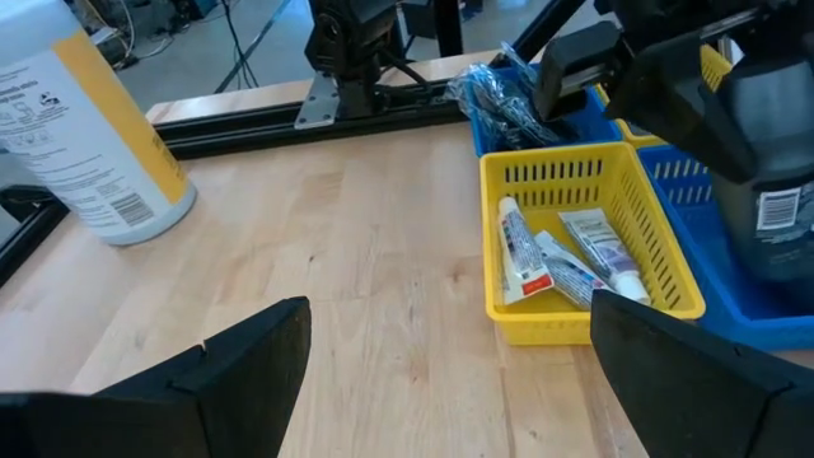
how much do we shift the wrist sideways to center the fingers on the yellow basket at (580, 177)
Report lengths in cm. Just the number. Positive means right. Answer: +12.4
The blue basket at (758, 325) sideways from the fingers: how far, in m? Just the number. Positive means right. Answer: +0.161
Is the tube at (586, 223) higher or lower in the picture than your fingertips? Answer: Higher
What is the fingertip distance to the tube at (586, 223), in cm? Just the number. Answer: 24.6
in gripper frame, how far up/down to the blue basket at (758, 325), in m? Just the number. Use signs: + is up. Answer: -0.055
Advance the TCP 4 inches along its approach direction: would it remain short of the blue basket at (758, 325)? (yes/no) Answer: No
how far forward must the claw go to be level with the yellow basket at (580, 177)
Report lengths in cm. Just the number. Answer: 22.5
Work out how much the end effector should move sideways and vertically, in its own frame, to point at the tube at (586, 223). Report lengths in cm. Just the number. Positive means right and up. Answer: +12.6, -4.6
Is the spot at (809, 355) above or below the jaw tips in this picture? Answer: Below
